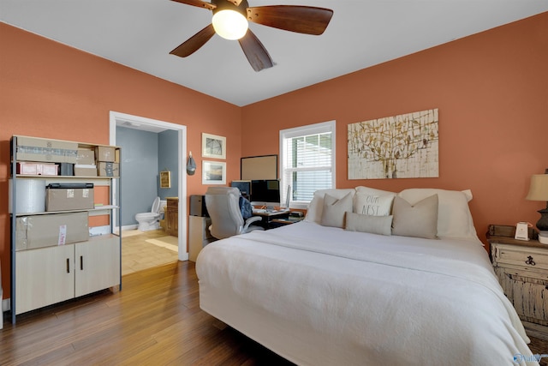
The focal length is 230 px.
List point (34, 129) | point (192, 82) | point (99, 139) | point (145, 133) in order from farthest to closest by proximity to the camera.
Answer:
point (145, 133), point (192, 82), point (99, 139), point (34, 129)

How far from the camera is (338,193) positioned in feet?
9.53

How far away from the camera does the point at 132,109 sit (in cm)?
312

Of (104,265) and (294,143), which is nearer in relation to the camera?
(104,265)

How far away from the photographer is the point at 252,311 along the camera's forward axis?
1515mm

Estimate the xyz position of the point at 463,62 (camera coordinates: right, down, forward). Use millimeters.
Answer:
(2039, -1298, 2488)

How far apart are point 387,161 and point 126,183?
592cm

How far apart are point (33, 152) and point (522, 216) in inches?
183

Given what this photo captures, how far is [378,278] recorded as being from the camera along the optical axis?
1.18m

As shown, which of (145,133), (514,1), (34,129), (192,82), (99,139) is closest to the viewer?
(514,1)

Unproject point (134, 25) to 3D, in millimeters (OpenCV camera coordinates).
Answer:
(-1374, -1556, 2285)

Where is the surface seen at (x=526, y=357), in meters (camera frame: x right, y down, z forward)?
(0.95, 0.66, 0.87)

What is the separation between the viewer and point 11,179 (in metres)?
2.19

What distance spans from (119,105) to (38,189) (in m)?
1.35

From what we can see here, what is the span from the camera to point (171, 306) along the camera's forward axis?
2.26m

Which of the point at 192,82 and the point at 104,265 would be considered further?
the point at 192,82

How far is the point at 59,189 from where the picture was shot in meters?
2.27

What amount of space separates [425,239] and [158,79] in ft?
12.7

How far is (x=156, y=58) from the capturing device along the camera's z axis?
289 centimetres

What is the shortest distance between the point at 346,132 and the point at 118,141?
17.6ft

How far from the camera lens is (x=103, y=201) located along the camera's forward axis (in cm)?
286

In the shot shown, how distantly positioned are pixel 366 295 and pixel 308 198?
109 inches

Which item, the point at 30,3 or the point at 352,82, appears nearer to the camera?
the point at 30,3
